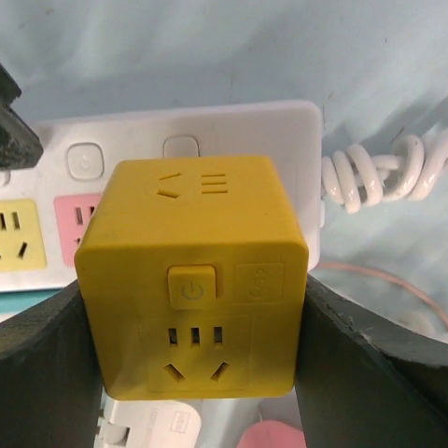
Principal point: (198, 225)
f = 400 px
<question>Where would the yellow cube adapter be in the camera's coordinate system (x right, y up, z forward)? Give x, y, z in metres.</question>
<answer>[-0.002, -0.008, 0.100]</answer>
